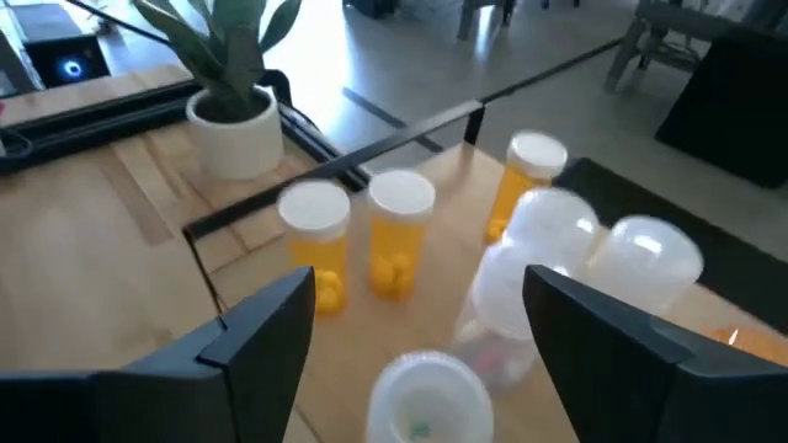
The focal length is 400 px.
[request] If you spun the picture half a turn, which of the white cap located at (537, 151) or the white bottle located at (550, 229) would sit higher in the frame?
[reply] the white bottle
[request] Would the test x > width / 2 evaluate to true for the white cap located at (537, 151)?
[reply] yes
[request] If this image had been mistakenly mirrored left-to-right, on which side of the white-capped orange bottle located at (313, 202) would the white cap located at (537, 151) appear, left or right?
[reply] left
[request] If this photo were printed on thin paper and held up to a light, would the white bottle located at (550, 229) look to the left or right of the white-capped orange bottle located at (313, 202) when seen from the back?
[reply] left
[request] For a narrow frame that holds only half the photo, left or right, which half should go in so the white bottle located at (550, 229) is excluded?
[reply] left
